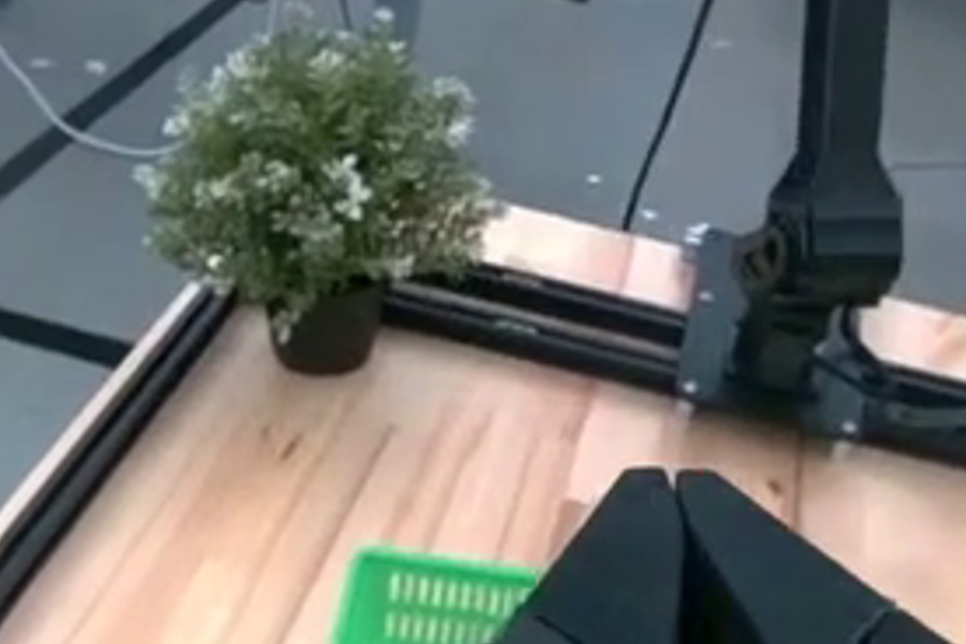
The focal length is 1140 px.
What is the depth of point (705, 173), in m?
2.861
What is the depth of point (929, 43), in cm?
389.8
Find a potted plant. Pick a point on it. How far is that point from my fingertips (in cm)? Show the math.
Where the fingertips would meet: at (678, 530), depth ≈ 11.0 cm
Potted plant: at (320, 187), depth ≈ 60.5 cm
Forward = object depth - fingertip depth = 60.5 - 11.0 = 49.5 cm
Right of the fingertips ≈ -14.5 cm
Down from the fingertips ≈ -9.6 cm
Distance = √(forward² + right² + down²) = √(49.5² + (-14.5)² + (-9.6)²) = 52.5 cm
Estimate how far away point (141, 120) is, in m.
2.575
